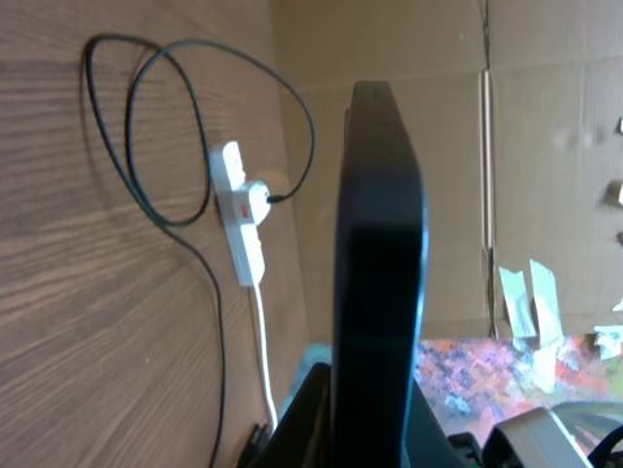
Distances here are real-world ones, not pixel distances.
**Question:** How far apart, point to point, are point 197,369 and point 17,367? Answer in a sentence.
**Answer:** A string stretched from point 197,369 to point 17,367 would measure 23.5 cm.

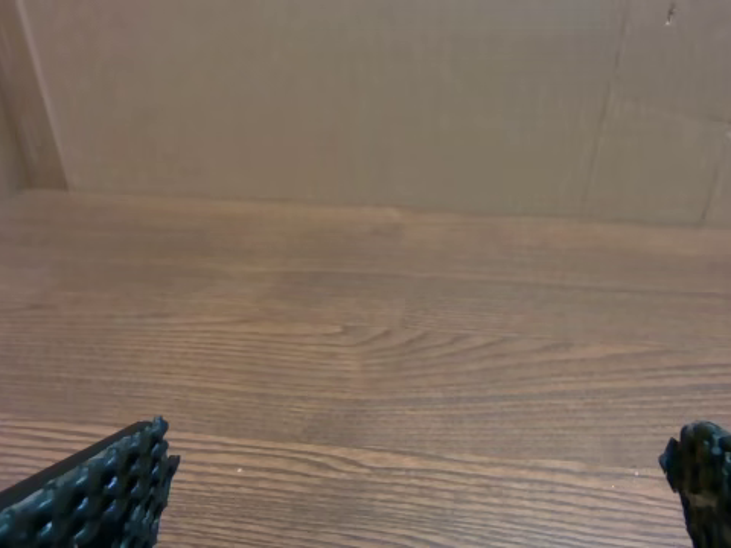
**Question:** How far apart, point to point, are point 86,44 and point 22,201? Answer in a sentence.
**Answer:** A string stretched from point 86,44 to point 22,201 would measure 21.2 cm.

